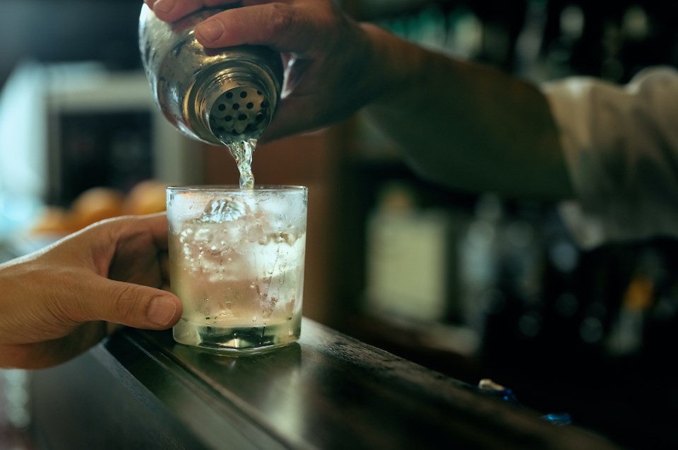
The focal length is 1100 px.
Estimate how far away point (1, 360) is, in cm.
67.9
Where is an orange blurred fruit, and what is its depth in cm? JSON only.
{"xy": [96, 206], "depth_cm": 137.5}
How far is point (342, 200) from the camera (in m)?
1.864
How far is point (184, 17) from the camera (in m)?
0.661
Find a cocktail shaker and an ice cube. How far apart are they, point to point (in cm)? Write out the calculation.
Cocktail shaker: at (208, 80), depth ~ 65.0 cm
Ice cube: at (222, 210), depth ~ 60.6 cm
Gap in the image plane ~ 7.9 cm
Depth gap = 65.0 - 60.6 = 4.4 cm
Straight-line distance = sqrt(gap in the image plane**2 + depth gap**2) = sqrt(7.9**2 + 4.4**2) = 9.0 cm
